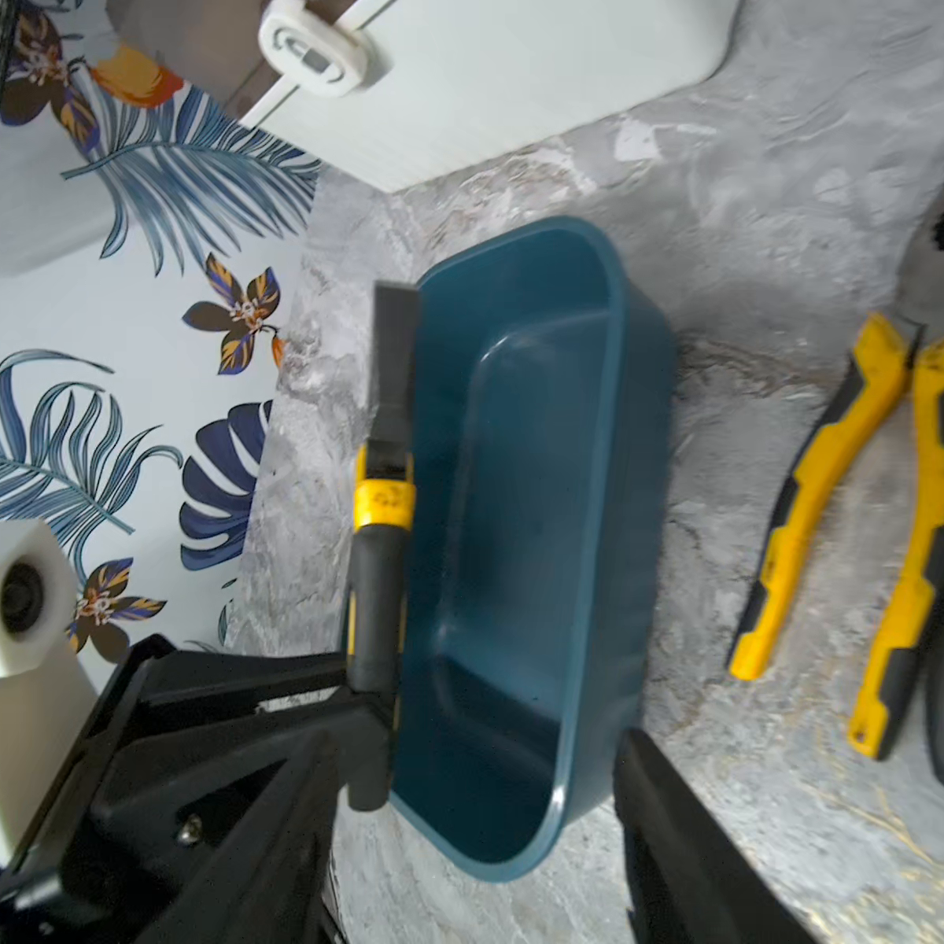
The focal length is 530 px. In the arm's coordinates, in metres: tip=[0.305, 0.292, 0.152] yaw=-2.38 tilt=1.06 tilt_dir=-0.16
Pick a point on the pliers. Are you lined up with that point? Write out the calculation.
Pliers: at (931, 345)
Spot straight below the gripper: (778, 705)
Gap right in the picture ~ 0.065 m
Gap up in the picture ~ 0.100 m
Picture right, in the arm's axes = (cos(yaw), sin(yaw)) = (cos(-2.38), sin(-2.38)) = (-0.724, -0.690)
Picture up, in the arm's axes = (-sin(yaw), cos(yaw)) = (0.690, -0.724)
Move = gap right * picture right + gap up * picture up = 0.065 * (-0.724, -0.690) + 0.100 * (0.690, -0.724) = (0.022, -0.117) m
Goal = tip + move = (0.305, 0.292) + (0.022, -0.117) = (0.327, 0.175) m
Distance to move = sqrt(0.022**2 + (-0.117)**2) = 0.119 m
Lined up (within 0.02 m)? 0.119 >= 0.02, so no
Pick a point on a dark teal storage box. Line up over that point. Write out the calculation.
Dark teal storage box: at (543, 345)
Spot straight below the gripper: (778, 705)
Gap right in the picture ~ -0.095 m
Gap up in the picture ~ 0.167 m
Picture right, in the arm's axes = (cos(yaw), sin(yaw)) = (cos(-2.38), sin(-2.38)) = (-0.724, -0.690)
Picture up, in the arm's axes = (-sin(yaw), cos(yaw)) = (0.690, -0.724)
Move = gap right * picture right + gap up * picture up = -0.095 * (-0.724, -0.690) + 0.167 * (0.690, -0.724) = (0.184, -0.055) m
Goal = tip + move = (0.305, 0.292) + (0.184, -0.055) = (0.489, 0.237) m
Distance to move = sqrt(0.184**2 + (-0.055)**2) = 0.192 m
Lined up before the move (within 0.02 m)? 0.192 >= 0.02, so no
